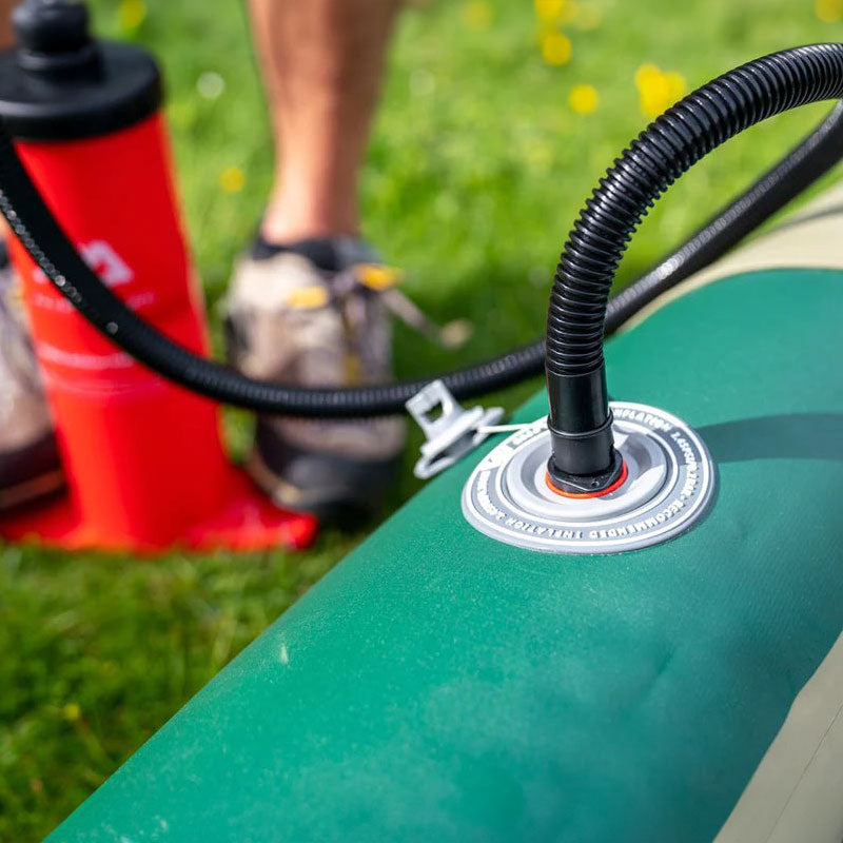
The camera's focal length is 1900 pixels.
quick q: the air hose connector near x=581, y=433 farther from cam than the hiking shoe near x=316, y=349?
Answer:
No
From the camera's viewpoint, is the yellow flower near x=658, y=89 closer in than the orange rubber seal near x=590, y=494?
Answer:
No
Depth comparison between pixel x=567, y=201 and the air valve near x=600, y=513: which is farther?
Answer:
The more distant is pixel x=567, y=201.
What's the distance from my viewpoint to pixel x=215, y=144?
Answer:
Somewhere near 165.9 centimetres.
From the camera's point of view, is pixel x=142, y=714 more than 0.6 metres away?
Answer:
Yes
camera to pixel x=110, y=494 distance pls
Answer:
About 116.0 centimetres from the camera.
